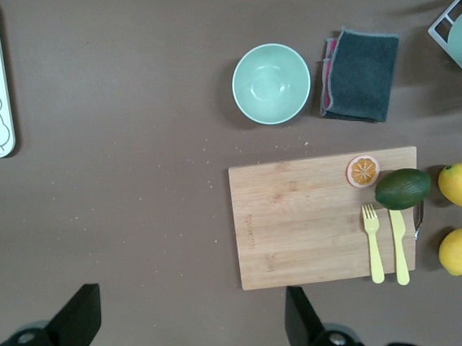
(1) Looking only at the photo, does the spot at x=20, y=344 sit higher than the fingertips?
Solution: No.
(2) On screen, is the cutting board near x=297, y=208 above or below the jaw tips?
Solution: In the image, the cutting board near x=297, y=208 is above the jaw tips.
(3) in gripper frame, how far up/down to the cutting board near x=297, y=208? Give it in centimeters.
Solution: You'd move 3.9 centimeters down.
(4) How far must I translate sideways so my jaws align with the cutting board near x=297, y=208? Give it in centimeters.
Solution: 15.9 centimeters right or so.
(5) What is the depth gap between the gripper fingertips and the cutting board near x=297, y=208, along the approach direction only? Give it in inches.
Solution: 15.7 inches in the pointing direction.
